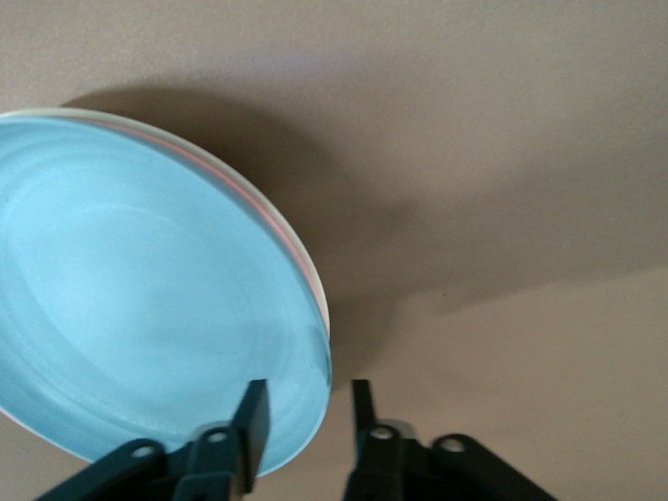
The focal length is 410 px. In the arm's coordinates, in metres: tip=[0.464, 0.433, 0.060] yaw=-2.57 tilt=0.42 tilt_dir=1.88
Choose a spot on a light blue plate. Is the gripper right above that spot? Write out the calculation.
Light blue plate: at (157, 291)
Going straight down, the gripper lands at: (317, 362)
Error right in the image ~ -0.079 m
Error up in the image ~ 0.021 m
Image right, in the arm's axes = (cos(yaw), sin(yaw)) = (cos(-2.57), sin(-2.57)) = (-0.841, -0.541)
Image up, in the arm's axes = (-sin(yaw), cos(yaw)) = (0.541, -0.841)
Move = error right * image right + error up * image up = -0.079 * (-0.841, -0.541) + 0.021 * (0.541, -0.841) = (0.078, 0.025) m
New position = tip + move = (0.464, 0.433) + (0.078, 0.025) = (0.542, 0.458) m
Length of the move = sqrt(0.078**2 + 0.025**2) = 0.082 m
Lined up (within 0.02 m)? 0.082 >= 0.02, so no
